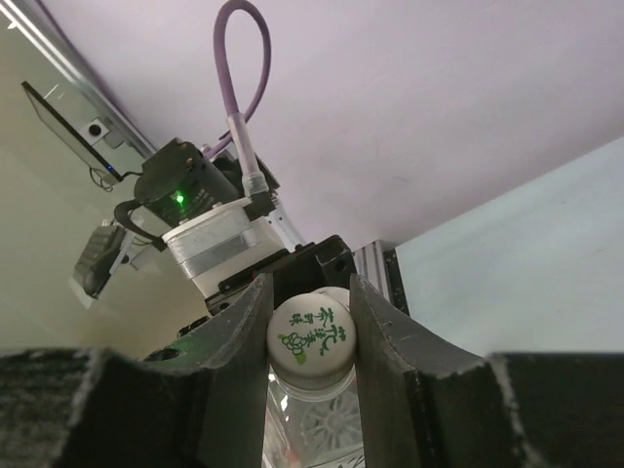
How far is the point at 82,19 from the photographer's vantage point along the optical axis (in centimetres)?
70.7

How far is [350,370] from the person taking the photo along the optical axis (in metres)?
0.125

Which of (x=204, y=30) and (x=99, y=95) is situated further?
(x=99, y=95)

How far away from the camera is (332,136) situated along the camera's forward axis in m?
0.812

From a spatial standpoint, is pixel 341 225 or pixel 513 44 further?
pixel 341 225

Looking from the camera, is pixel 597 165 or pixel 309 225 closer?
pixel 597 165

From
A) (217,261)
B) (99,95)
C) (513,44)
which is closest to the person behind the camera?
(217,261)

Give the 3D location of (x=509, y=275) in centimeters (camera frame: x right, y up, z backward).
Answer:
(32.5, -6.6, -63.9)

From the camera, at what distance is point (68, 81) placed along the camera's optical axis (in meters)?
0.755

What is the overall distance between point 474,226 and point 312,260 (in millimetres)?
630

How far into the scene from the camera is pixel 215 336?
8.4 cm

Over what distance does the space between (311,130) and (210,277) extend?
2.085ft

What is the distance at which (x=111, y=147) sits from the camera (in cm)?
82.3

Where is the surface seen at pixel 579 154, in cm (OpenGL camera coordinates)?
(56.0, 17.4, -80.2)

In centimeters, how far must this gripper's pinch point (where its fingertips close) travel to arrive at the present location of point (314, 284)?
10.7

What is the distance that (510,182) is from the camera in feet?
2.779

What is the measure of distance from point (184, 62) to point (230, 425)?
0.800 meters

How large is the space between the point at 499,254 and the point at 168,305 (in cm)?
90.0

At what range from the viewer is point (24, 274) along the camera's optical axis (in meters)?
1.051

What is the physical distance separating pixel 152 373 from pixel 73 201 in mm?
1066

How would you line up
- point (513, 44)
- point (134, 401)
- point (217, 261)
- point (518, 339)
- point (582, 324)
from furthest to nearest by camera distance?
point (513, 44)
point (518, 339)
point (582, 324)
point (217, 261)
point (134, 401)

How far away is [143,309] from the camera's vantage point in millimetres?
1134

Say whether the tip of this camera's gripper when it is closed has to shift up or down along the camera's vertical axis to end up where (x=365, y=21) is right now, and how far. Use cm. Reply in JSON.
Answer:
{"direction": "up", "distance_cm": 40.5}

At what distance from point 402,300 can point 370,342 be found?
0.675 metres

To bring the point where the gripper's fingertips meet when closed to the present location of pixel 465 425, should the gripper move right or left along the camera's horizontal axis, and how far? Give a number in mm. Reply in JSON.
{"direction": "right", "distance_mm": 19}

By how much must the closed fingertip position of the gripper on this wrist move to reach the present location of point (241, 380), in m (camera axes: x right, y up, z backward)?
(-0.016, -0.015, 0.064)

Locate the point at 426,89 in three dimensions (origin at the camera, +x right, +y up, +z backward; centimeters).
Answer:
(21.7, 28.9, -74.6)
